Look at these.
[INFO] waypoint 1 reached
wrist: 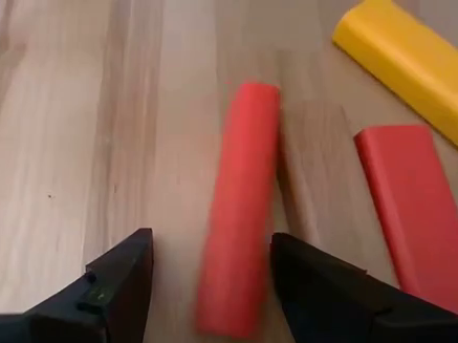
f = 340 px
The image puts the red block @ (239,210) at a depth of 4.1 in.
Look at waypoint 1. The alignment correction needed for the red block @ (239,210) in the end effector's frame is 0.3 in right and 0.6 in up.
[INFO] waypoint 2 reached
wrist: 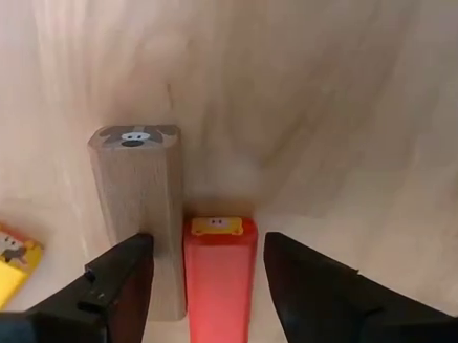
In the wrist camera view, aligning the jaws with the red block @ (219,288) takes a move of 0.1 in right and 0.7 in down.
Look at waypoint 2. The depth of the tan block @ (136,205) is 4.0 in.
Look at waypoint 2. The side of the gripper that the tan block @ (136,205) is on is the left.
